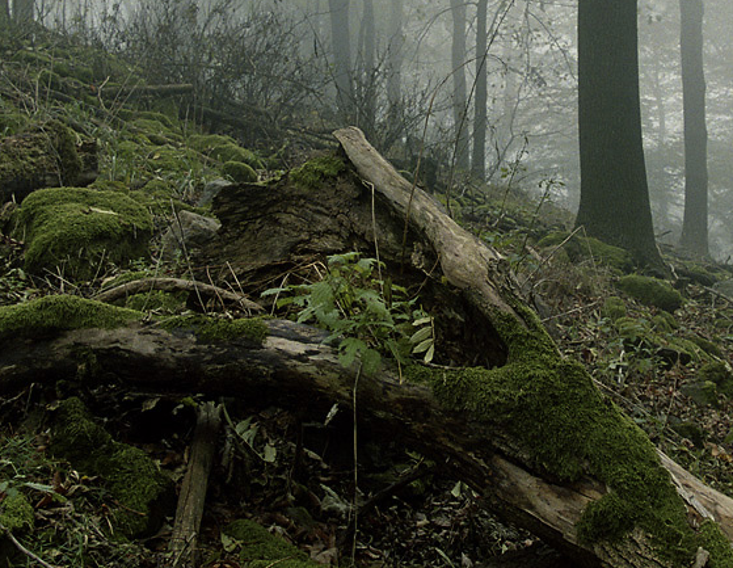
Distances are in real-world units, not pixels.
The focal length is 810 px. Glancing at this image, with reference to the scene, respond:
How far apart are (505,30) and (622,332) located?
41.5ft

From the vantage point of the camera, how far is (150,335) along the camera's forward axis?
352cm

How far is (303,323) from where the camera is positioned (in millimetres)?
3548

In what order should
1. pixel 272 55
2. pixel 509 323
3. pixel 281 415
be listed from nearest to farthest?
pixel 509 323 → pixel 281 415 → pixel 272 55

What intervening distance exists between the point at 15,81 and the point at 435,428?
269 inches

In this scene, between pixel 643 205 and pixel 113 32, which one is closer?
pixel 643 205

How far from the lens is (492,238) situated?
20.7 ft

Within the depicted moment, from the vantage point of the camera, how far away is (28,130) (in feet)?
20.6

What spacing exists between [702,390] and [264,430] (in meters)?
3.22

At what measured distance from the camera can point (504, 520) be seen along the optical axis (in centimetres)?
303

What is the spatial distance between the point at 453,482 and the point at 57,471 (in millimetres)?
1721

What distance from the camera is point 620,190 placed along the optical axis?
28.4 ft

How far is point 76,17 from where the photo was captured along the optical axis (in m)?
11.0

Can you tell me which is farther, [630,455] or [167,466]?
[167,466]

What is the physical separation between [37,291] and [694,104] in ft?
61.3

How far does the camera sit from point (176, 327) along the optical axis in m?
3.52

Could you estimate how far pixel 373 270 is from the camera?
381 cm

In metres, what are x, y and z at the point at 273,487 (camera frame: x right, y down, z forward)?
(-0.39, 0.88, 3.71)

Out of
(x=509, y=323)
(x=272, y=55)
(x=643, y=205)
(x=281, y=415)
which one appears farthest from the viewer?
(x=272, y=55)

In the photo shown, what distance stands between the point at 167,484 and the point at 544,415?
1530mm

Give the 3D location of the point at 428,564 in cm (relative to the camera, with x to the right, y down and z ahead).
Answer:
(27, 119, 354)

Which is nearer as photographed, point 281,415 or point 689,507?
point 689,507

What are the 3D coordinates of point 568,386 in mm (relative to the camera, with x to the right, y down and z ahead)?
(763, 386, 3032)
